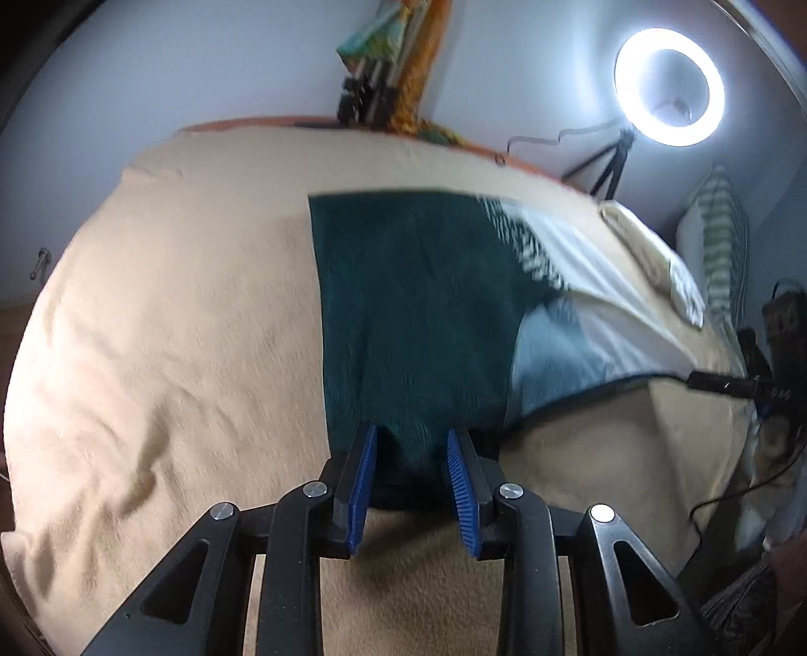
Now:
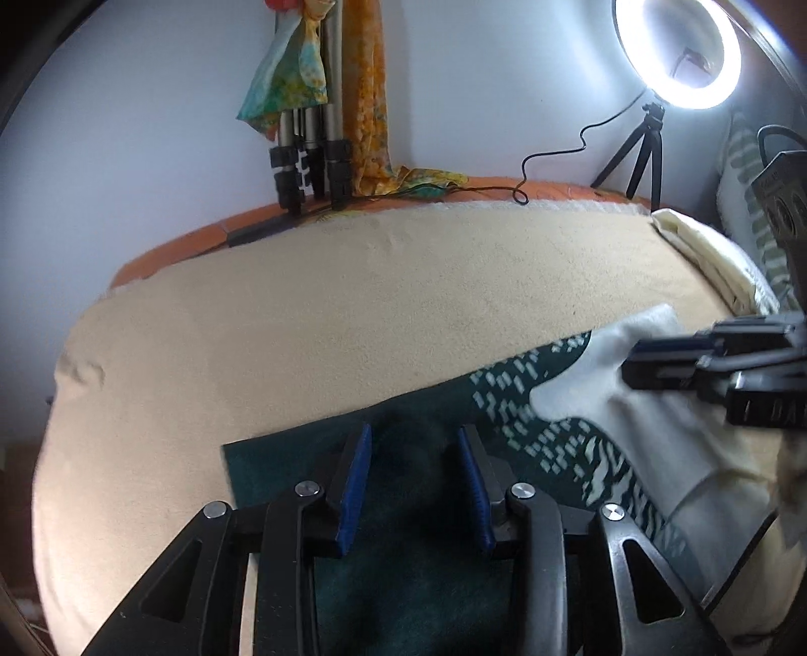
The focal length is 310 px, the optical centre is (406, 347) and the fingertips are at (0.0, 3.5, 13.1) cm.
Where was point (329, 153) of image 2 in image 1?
[383, 93]
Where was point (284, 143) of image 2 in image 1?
[357, 77]
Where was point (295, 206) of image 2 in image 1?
[345, 120]
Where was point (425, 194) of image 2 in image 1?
[435, 139]
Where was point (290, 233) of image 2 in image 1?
[341, 131]
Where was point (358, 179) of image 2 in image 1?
[394, 116]
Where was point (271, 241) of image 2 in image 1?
[329, 133]
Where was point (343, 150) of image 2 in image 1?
[392, 94]
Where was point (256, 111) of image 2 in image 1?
[351, 50]
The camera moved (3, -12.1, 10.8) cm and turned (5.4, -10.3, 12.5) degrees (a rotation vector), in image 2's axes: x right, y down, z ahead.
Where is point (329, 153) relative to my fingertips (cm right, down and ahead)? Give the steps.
In image 1: (383, 93)
Lens distortion: too large to triangulate
Depth by eye: about 24.6 cm
Right of the camera: about -7.3 cm
Down from the camera: about -18.4 cm
Offset = (right, down, depth) - fingertips = (-7.3, -18.4, 24.6) - (0.0, 3.5, 13.1) = (-7.3, -21.9, 11.5) cm
Between the fingers? no
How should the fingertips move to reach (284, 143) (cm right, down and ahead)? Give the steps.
In image 1: (357, 77)
Lens distortion: too large to triangulate
Depth by eye: about 22.6 cm
Right of the camera: about -11.3 cm
Down from the camera: about -18.9 cm
Offset = (right, down, depth) - fingertips = (-11.3, -18.9, 22.6) - (0.0, 3.5, 13.1) = (-11.3, -22.4, 9.5) cm
Between the fingers? no
